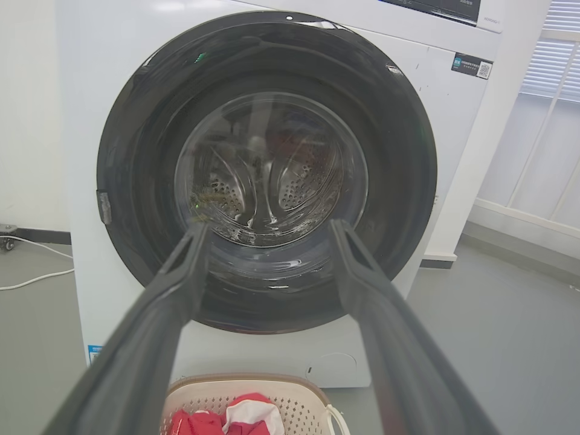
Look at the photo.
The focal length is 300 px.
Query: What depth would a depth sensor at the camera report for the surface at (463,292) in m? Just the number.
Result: 1.219
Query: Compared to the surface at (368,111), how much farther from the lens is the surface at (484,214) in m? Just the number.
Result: 1.388
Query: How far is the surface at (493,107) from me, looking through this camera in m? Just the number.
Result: 1.099
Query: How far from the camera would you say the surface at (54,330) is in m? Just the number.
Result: 0.726
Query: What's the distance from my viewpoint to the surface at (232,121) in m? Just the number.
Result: 0.432
